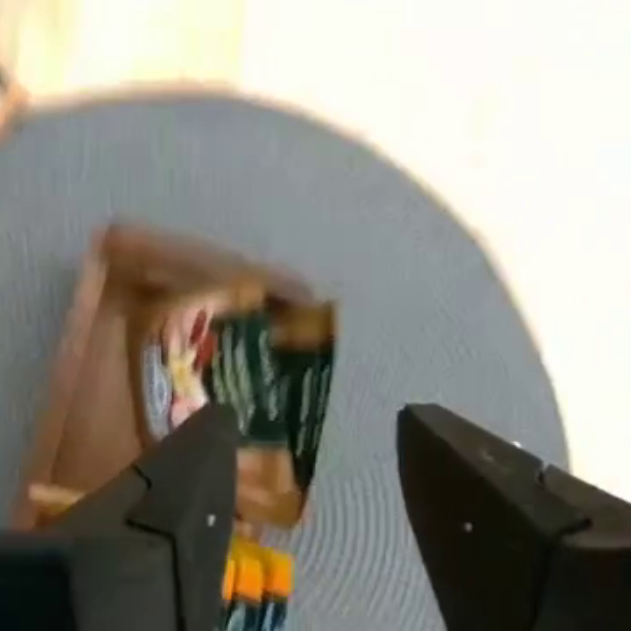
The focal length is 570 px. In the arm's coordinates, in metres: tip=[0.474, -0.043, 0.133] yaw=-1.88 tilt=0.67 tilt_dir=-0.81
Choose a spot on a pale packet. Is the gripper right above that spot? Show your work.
Pale packet: pixel (233, 375)
Going straight down, the gripper lands at: (172, 427)
Error right in the image ~ 0.006 m
Error up in the image ~ 0.014 m
Image right, in the arm's axes = (cos(yaw), sin(yaw)) = (cos(-1.88), sin(-1.88)) = (-0.304, -0.953)
Image up, in the arm's axes = (-sin(yaw), cos(yaw)) = (0.953, -0.304)
Move = error right * image right + error up * image up = 0.006 * (-0.304, -0.953) + 0.014 * (0.953, -0.304) = (0.012, -0.010) m
New position = tip + move = (0.474, -0.043) + (0.012, -0.010) = (0.486, -0.053) m
Length of the move = sqrt(0.012**2 + (-0.010)**2) = 0.016 m
Lined up (within 0.02 m)? 0.016 < 0.02, so yes
